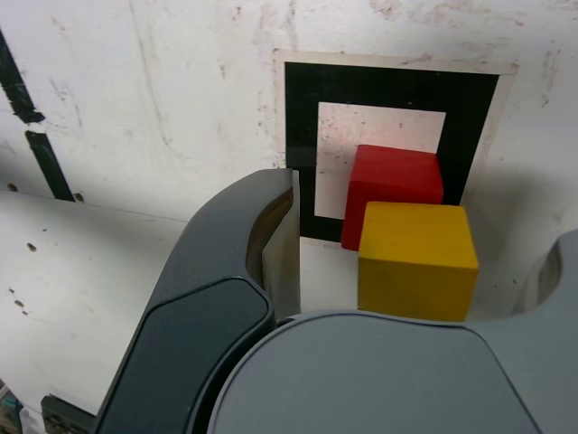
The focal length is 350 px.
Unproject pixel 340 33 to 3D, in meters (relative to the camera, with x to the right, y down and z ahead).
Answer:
(0.024, -0.083, 0.158)

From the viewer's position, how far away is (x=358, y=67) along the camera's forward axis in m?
0.164

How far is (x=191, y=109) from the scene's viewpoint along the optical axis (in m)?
0.199

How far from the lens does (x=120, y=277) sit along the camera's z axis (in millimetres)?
309

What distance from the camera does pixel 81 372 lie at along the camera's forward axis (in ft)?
1.455

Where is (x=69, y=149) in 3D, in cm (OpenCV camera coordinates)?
(-14.9, -4.7, 24.0)

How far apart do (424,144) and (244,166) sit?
101 mm

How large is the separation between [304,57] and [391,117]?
0.168ft

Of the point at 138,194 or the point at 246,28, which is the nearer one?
the point at 246,28

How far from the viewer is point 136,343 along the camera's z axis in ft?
0.217

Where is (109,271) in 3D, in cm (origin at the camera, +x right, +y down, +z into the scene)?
(-15.5, 4.8, 30.9)

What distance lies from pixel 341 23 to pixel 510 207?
0.126 metres

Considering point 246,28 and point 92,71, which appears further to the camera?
point 92,71

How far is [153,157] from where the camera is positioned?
226 mm

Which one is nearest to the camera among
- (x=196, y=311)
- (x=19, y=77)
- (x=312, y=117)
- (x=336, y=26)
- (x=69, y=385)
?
(x=196, y=311)

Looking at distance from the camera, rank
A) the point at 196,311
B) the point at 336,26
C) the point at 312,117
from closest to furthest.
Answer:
the point at 196,311 < the point at 336,26 < the point at 312,117

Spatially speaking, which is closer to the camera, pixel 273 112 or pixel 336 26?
pixel 336 26

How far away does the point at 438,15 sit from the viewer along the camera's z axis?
0.145 m

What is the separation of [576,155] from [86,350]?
476 mm

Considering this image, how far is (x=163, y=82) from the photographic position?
0.638 feet

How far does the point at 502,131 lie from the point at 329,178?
0.087m

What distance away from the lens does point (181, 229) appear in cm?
25.6

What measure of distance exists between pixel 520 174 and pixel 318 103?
10.6 cm
